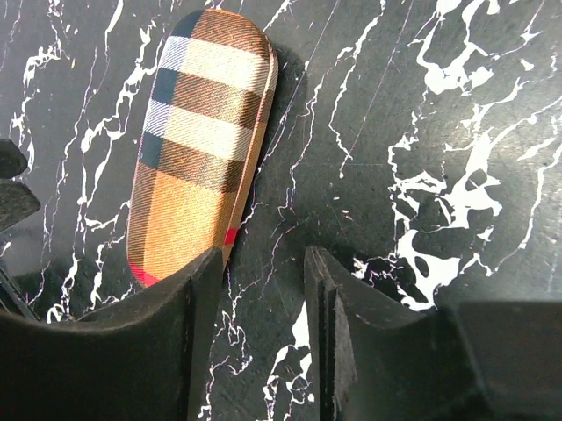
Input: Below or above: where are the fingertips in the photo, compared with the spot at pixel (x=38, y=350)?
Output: above
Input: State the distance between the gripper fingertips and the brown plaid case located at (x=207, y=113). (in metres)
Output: 0.071 m
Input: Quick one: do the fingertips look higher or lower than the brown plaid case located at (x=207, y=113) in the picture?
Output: lower
